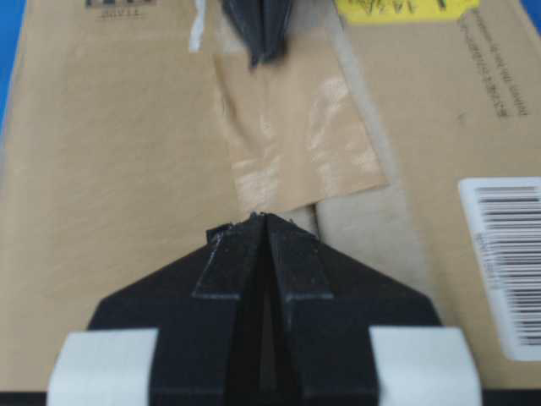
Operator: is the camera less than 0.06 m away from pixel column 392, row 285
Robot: No
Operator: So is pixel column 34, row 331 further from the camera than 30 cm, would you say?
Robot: No
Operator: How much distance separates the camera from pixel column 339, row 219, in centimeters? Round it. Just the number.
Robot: 18
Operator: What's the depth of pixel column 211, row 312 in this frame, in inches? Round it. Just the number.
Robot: 4
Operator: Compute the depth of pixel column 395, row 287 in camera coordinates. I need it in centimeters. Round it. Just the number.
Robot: 10
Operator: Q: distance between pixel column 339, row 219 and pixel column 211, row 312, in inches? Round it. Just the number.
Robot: 4
